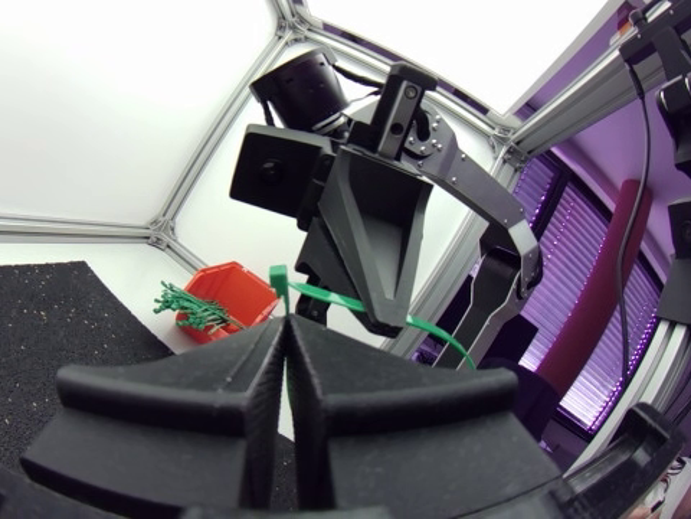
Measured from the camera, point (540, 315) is 249.8 cm away.
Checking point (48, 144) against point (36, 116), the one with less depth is point (36, 116).
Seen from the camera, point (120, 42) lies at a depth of 37.5 cm.
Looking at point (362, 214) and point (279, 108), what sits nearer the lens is point (362, 214).
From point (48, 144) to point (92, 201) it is 20.7 cm.
